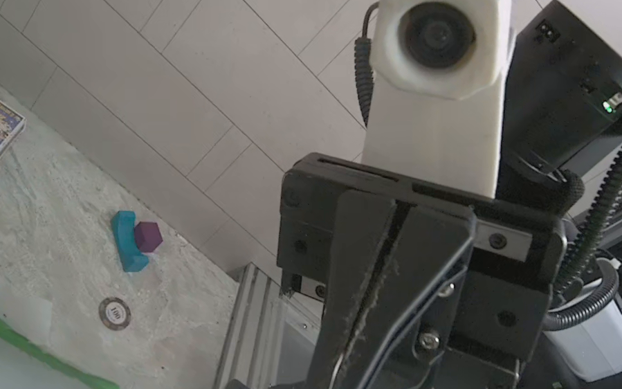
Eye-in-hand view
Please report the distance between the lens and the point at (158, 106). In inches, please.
25.4 in from the camera.
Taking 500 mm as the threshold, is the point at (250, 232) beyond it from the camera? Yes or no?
Yes.
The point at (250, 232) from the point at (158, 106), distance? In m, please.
The distance is about 0.237 m.
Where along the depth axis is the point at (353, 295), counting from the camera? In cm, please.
It's about 13.7 cm away.
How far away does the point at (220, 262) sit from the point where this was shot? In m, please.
Its depth is about 0.787 m.
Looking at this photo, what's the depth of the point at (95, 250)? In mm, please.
About 567 mm from the camera.
